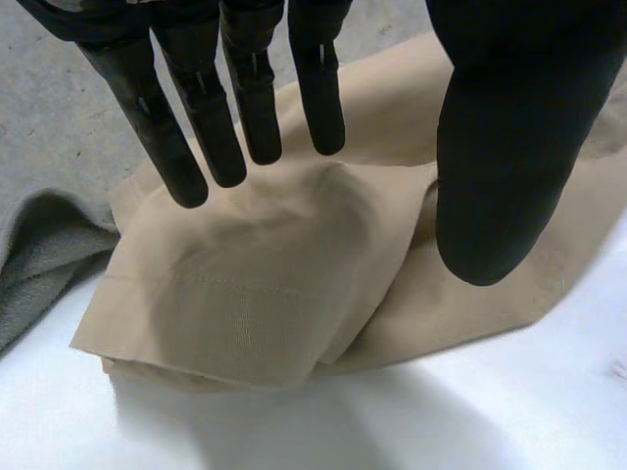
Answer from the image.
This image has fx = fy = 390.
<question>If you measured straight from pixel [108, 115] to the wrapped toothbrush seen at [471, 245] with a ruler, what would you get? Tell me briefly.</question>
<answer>This photo doesn't show any wrapped toothbrush.</answer>
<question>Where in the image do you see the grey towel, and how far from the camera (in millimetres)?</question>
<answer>[39, 265], 323 mm</answer>
